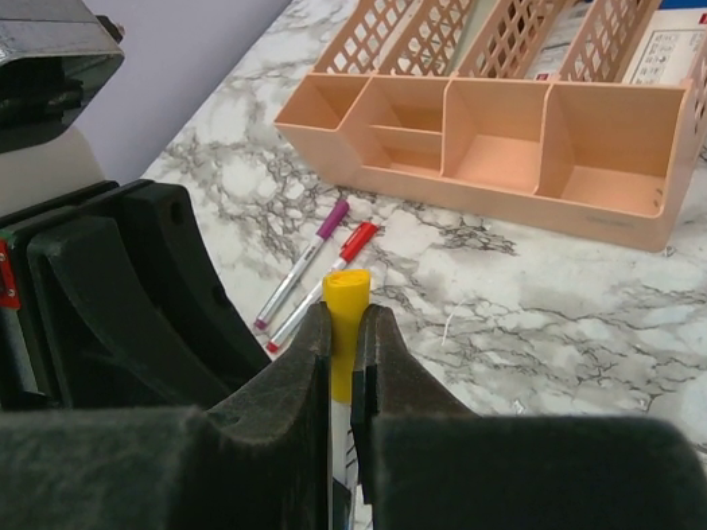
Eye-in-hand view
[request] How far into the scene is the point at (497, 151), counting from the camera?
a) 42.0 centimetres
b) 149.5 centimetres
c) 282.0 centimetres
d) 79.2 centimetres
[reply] a
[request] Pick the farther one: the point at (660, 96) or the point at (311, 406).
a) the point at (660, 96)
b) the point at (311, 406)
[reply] a
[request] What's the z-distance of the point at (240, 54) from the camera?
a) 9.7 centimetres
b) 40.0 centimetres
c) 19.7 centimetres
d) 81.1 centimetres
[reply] d
